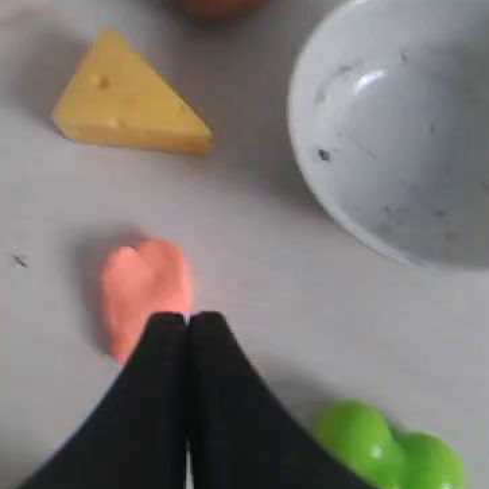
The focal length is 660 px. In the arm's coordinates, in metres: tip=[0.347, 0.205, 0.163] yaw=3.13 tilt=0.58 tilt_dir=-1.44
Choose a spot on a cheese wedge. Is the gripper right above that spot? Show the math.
Cheese wedge: at (116, 101)
Going straight down, the gripper lands at: (212, 341)
Gap right in the picture: about -0.043 m
Gap up in the picture: about 0.107 m
Picture right, in the arm's axes = (cos(yaw), sin(yaw)) = (cos(3.13), sin(3.13)) = (-1.000, 0.012)
Picture up, in the arm's axes = (-sin(yaw), cos(yaw)) = (-0.012, -1.000)
Move = gap right * picture right + gap up * picture up = -0.043 * (-1.000, 0.012) + 0.107 * (-0.012, -1.000) = (0.042, -0.108) m
Goal = tip + move = (0.347, 0.205) + (0.042, -0.108) = (0.389, 0.097) m
Distance to move = sqrt(0.042^2 + (-0.108)^2) = 0.116 m
Lined up (within 0.02 m)? 0.116 >= 0.02, so no
